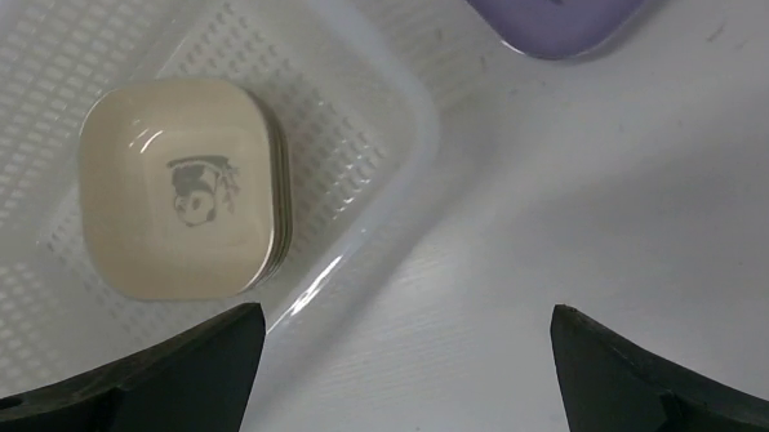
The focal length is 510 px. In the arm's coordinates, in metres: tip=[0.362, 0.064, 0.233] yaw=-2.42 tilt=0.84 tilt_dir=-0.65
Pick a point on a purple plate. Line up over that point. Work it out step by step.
Purple plate: at (555, 1)
Spot straight below the gripper: (483, 265)
Gap right in the picture ≈ 0.047 m
Gap up in the picture ≈ 0.177 m
Picture right, in the arm's axes = (cos(yaw), sin(yaw)) = (cos(-2.42), sin(-2.42)) = (-0.751, -0.661)
Picture up, in the arm's axes = (-sin(yaw), cos(yaw)) = (0.661, -0.751)
Move = gap right * picture right + gap up * picture up = 0.047 * (-0.751, -0.661) + 0.177 * (0.661, -0.751) = (0.082, -0.164) m
Goal = tip + move = (0.362, 0.064) + (0.082, -0.164) = (0.444, -0.100) m
Distance to move = sqrt(0.082^2 + (-0.164)^2) = 0.183 m
Lined up before the move (within 0.02 m)? 0.183 >= 0.02, so no
